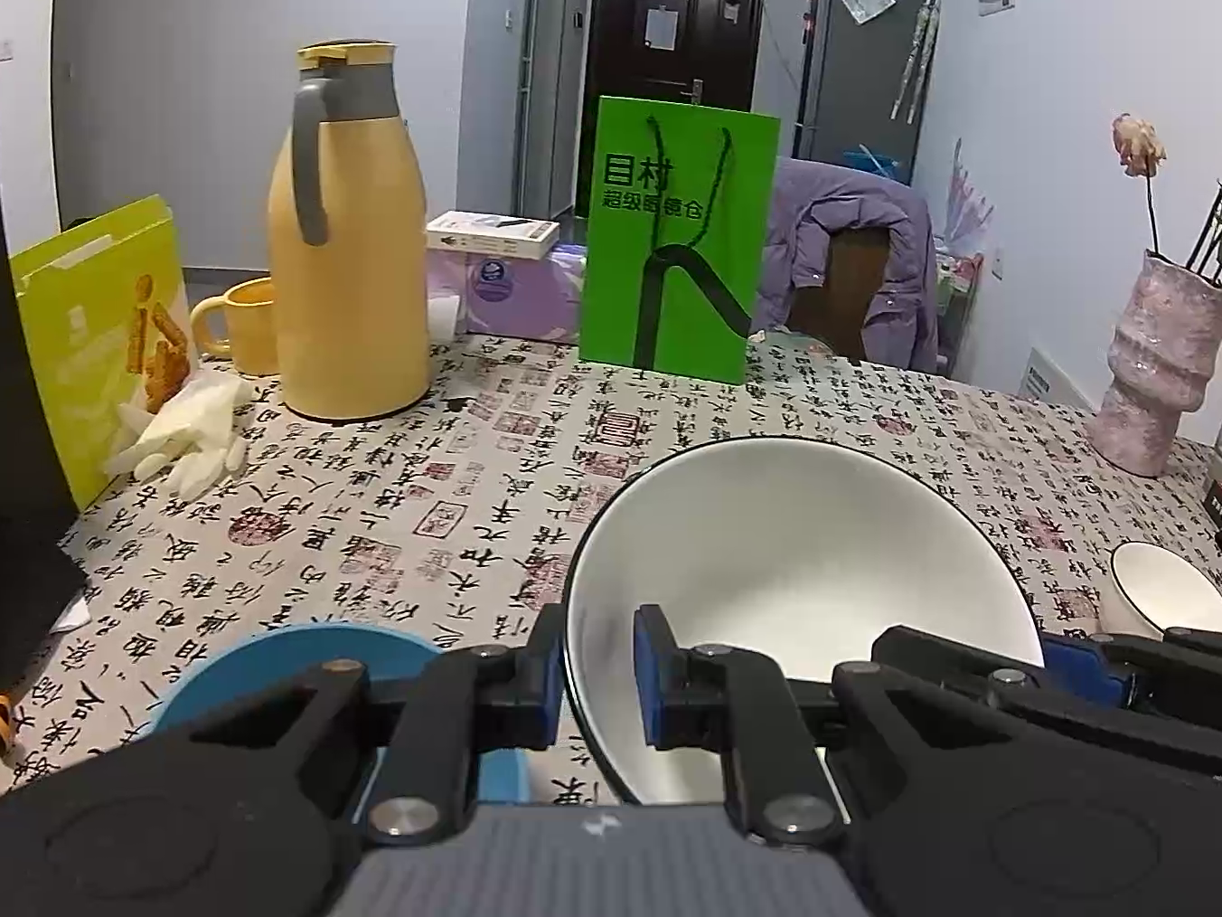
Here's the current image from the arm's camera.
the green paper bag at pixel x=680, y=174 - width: 17.1 centimetres.
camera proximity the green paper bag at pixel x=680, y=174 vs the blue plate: The blue plate.
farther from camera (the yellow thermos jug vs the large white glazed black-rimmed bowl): The yellow thermos jug.
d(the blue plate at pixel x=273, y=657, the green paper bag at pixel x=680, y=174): 53.7 centimetres.
